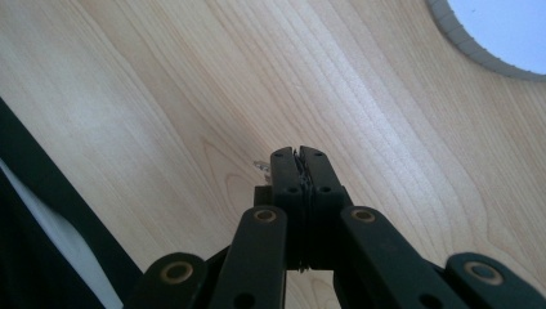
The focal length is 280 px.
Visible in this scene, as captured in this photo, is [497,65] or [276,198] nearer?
[276,198]

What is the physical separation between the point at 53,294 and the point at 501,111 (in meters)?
0.374

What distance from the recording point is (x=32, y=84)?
0.195 m

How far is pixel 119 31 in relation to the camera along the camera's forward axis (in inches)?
7.38

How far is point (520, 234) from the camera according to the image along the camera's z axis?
196 mm

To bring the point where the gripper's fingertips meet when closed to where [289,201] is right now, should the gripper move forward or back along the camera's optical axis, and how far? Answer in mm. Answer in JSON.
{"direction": "back", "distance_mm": 32}

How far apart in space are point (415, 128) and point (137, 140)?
0.631 ft

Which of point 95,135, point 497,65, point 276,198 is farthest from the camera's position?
point 95,135

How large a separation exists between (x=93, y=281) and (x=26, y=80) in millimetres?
161

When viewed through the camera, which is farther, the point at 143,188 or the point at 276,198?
the point at 143,188

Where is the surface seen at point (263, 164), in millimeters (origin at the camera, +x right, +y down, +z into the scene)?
(-6, 7, 192)

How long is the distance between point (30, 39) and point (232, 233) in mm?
194

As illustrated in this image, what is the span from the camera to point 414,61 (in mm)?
182

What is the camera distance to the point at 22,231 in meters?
0.228

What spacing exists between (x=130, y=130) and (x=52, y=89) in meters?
0.062

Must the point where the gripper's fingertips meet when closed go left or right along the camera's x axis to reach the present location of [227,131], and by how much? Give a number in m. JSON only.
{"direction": "left", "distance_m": 0.040}

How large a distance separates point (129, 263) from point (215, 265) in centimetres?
19.0

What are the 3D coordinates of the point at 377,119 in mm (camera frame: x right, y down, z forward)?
(71, -24, 188)

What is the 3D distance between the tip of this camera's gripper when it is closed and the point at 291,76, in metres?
0.095

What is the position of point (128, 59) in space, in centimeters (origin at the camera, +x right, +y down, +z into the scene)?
(-9.9, -6.4, 19.0)

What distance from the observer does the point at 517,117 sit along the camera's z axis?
0.184 m

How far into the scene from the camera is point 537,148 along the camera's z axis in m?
0.186

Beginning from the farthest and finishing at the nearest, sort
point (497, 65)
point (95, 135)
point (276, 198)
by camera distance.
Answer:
1. point (95, 135)
2. point (497, 65)
3. point (276, 198)

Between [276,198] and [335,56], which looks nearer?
[276,198]

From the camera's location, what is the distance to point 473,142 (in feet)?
0.616

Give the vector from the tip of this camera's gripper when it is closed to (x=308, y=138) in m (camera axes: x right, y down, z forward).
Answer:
(0.016, -0.017, 0.080)

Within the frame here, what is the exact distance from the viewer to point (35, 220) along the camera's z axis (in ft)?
0.729
